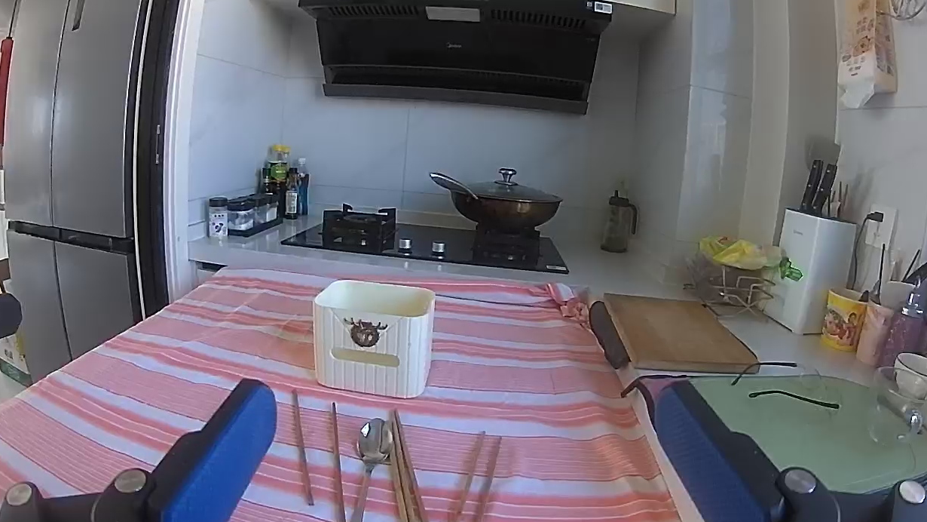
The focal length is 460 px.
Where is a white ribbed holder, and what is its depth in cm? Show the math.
Position in the image: (373, 333)
Edges: (313, 332), (431, 344)
Size in pixels = sqrt((431 - 313)^2 + (344 - 332)^2) = 119 px
True size ≈ 16.3 cm
Depth = focal length * true size / size in pixels = 460 * 16.3 / 119 = 63.0 cm
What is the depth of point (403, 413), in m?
0.578
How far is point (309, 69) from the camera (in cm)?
154.1
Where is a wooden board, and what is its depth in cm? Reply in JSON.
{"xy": [679, 336], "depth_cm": 70.1}
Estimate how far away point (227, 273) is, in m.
1.026
